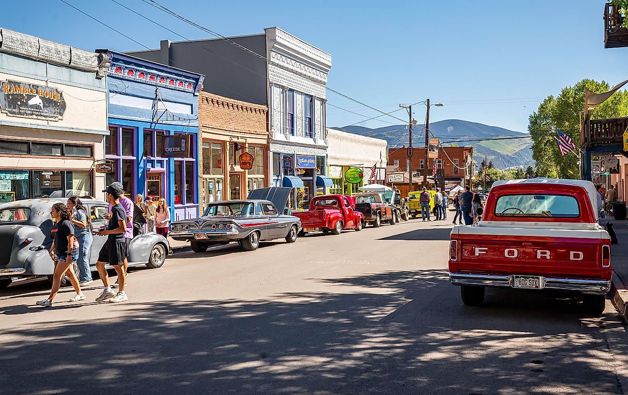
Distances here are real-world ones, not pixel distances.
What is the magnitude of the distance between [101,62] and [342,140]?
85.1 ft

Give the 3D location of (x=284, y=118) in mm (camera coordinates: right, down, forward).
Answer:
(-1680, -4448, 35625)

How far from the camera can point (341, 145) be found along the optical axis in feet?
150

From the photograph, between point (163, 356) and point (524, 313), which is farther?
point (524, 313)

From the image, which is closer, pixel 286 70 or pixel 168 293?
pixel 168 293

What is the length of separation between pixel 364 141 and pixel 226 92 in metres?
18.1

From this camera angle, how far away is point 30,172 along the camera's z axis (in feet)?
62.6

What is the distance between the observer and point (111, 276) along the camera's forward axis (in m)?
13.7

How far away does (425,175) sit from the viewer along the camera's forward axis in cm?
5100

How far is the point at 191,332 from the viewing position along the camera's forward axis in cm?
767

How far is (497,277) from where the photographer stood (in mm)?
8492

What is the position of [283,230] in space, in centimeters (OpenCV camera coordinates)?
(-100, 108, 2092)

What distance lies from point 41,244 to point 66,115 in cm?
1005

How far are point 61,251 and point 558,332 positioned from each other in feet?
23.4

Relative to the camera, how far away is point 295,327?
26.0 ft

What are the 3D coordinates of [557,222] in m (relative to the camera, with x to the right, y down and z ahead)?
(3.85, 0.39, 9.95)

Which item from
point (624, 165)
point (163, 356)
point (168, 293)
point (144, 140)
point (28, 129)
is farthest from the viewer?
point (624, 165)

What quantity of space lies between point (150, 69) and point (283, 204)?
7.44m

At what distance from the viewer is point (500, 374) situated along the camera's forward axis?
591cm

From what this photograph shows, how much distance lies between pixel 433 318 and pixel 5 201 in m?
14.4

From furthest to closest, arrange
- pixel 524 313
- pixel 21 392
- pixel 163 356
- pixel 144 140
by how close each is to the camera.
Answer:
pixel 144 140
pixel 524 313
pixel 163 356
pixel 21 392

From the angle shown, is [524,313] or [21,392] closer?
[21,392]

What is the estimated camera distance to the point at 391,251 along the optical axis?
17.7 m
